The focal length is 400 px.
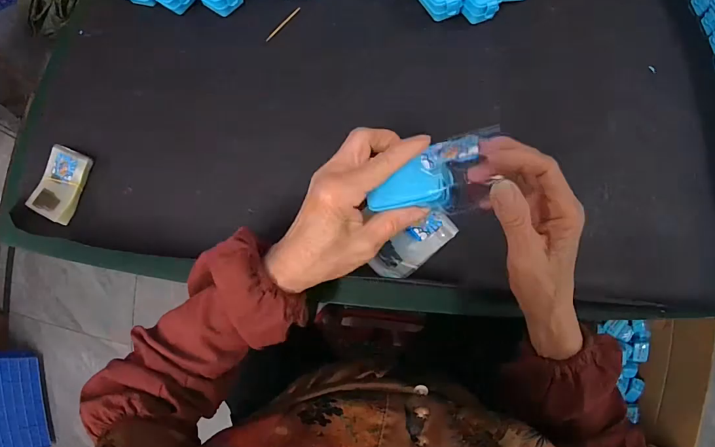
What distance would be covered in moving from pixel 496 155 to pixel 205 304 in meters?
0.24

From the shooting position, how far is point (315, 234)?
0.27 metres

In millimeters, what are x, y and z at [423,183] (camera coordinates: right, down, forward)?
(46, -28, 276)

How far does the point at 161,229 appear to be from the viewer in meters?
0.38

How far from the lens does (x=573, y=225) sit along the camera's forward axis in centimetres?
23.9

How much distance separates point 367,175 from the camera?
0.860ft

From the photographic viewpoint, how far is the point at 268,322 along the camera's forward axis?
272mm

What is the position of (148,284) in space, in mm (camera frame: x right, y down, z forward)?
(-661, 192, 1137)

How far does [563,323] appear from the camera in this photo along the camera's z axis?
261mm

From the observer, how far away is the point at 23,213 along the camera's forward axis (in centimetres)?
37.1

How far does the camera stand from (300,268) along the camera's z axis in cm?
27.3

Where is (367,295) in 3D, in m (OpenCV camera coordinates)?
(0.010, 0.069, 0.378)

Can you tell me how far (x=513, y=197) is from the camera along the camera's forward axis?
23.6 centimetres

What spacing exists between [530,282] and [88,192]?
45.8 cm
